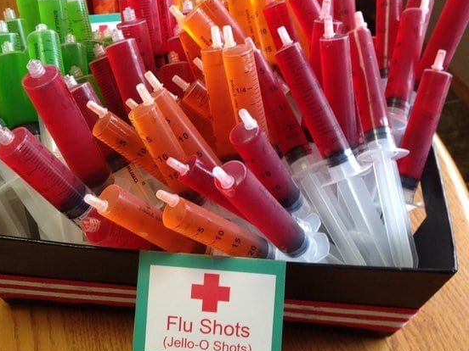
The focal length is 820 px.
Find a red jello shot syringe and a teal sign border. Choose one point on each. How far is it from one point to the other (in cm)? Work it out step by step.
Red jello shot syringe: pixel (423, 125), depth ≈ 58.4 cm
Teal sign border: pixel (209, 265), depth ≈ 54.9 cm
Offset in the image plane ≈ 18.0 cm
Depth offset = 58.4 − 54.9 = 3.5 cm
Straight-line distance = √(offset in the image plane² + depth offset²) = √(18.0² + 3.5²) = 18.3 cm
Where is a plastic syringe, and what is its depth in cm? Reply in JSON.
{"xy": [380, 146], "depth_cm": 58.1}
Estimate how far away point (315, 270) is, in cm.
53.4
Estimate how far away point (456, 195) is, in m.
0.72
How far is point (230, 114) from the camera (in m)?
0.58
